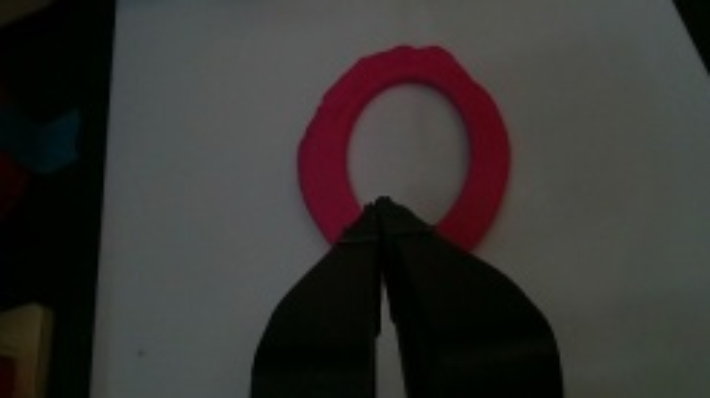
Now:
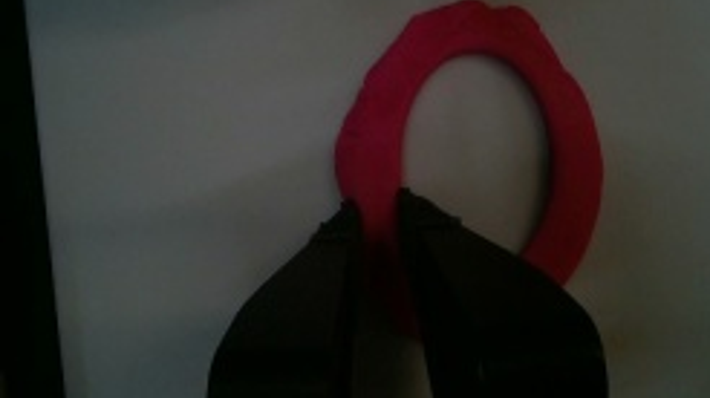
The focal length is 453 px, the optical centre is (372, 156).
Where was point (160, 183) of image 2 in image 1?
[185, 175]
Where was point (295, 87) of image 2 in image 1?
[285, 110]
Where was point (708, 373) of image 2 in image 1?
[615, 313]
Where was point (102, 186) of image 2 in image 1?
[145, 178]
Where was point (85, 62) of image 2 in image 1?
[147, 100]
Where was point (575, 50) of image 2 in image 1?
[490, 74]
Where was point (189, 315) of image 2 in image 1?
[192, 268]
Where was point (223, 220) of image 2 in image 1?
[225, 199]
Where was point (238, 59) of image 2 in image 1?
[247, 93]
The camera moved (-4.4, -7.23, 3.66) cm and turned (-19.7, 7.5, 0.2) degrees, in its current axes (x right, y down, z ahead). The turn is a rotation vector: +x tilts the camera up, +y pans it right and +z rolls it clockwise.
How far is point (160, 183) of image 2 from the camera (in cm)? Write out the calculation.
Match in image 1: (185, 175)
Lens distortion: small
Without the rotation = (185, 175) rotated by (19.7, -7.5, -0.2) degrees = (99, 11)
Shift in y = 11 - 183 = -172 px
Pixels from centre = 11 - 156 = -145 px
Depth = (focal length * move down - pixels from centre * move ahead) / shift = (453 * (-7.23) - (-145) * 3.66) / (-172) = (-3275.19 - (-530.7)) / (-172) = -2744.49 / (-172) = 16.0 cm
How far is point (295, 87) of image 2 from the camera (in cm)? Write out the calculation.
Match in image 1: (285, 110)
Lens distortion: small, but non-square pixels can throw off triangulation
Depth ~ 16.2 cm
